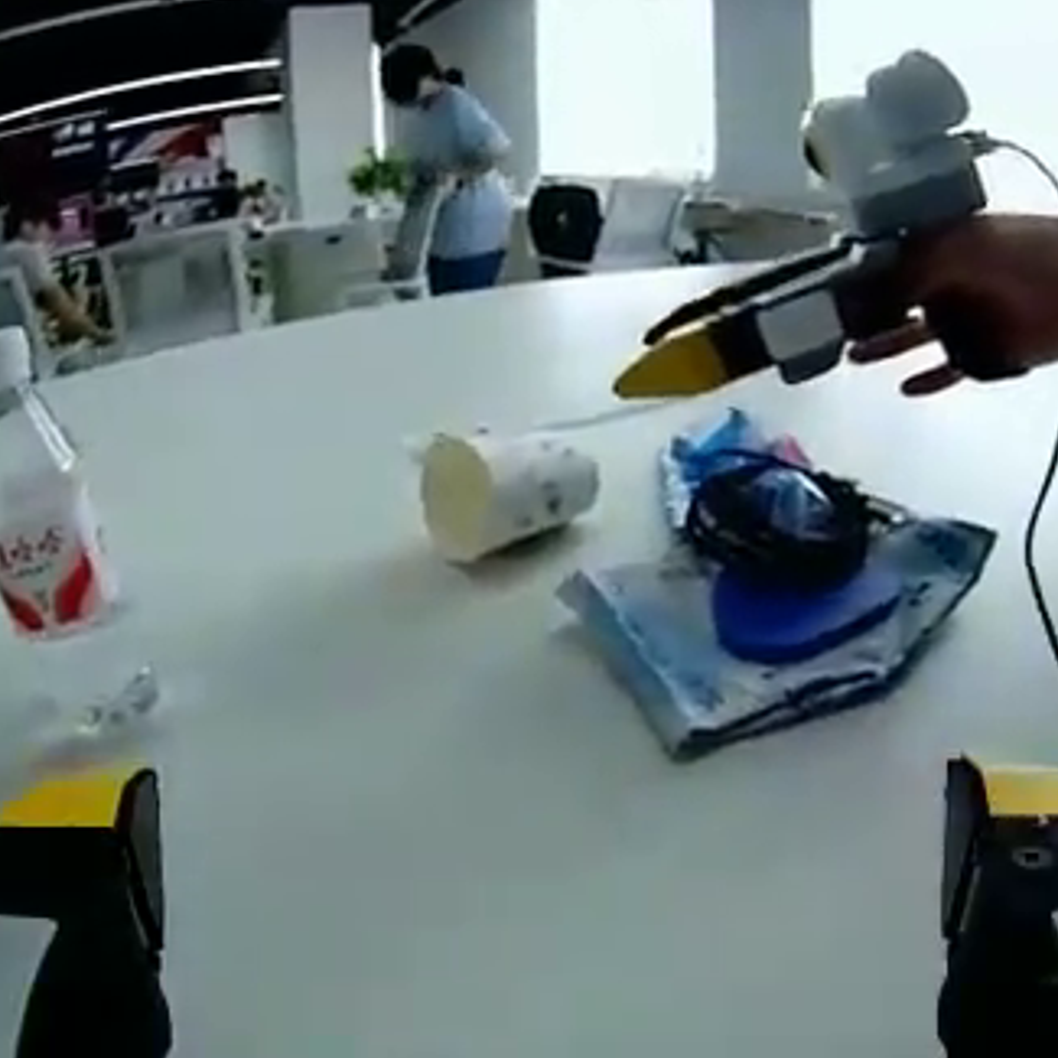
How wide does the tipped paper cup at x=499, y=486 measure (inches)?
Approximately 2.3 in
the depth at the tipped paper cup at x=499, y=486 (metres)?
Approximately 0.342 m
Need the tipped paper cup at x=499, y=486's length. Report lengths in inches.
Approximately 3.8 in
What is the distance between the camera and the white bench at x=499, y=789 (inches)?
Approximately 9.4 in
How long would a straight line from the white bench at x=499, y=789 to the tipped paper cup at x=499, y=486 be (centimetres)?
Approximately 15.3 cm
